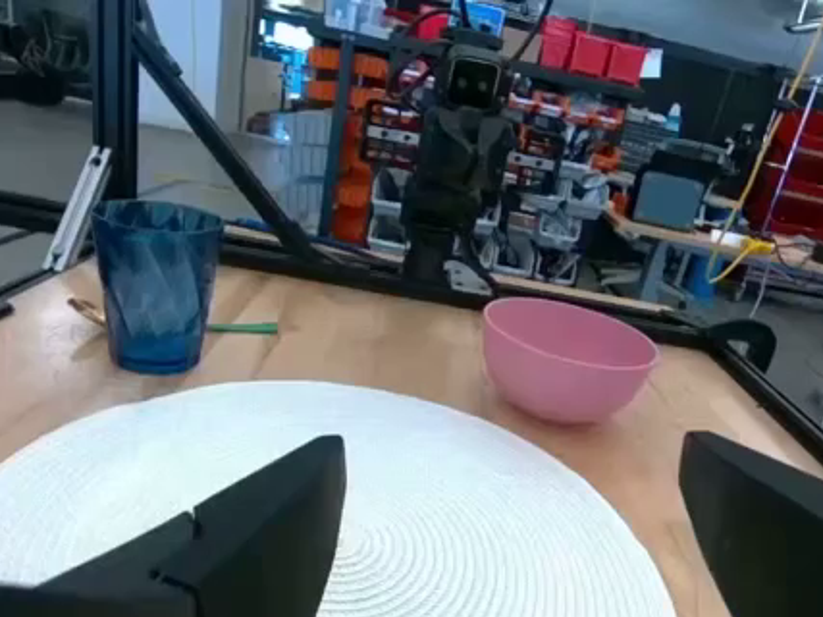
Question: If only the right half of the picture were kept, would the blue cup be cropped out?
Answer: Yes

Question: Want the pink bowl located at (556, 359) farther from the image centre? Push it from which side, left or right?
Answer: Left

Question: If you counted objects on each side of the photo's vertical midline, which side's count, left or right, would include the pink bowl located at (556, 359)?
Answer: Right

